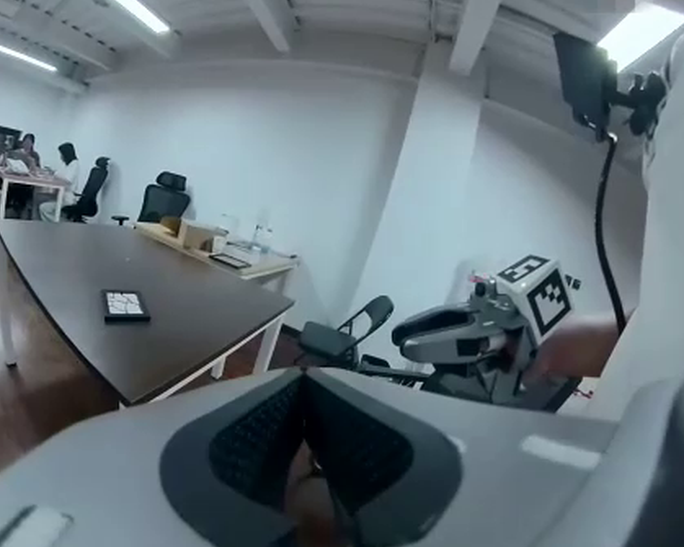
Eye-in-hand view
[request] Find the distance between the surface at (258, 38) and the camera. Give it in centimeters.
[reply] Approximately 178.3 centimeters
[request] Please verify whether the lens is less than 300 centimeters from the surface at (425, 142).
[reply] Yes
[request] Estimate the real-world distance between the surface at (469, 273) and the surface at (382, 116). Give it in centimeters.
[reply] Approximately 147.4 centimeters
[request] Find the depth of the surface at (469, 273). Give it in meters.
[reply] Approximately 1.940 meters
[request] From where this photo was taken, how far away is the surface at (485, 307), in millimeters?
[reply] Approximately 283 millimeters
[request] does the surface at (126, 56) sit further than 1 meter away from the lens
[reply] Yes
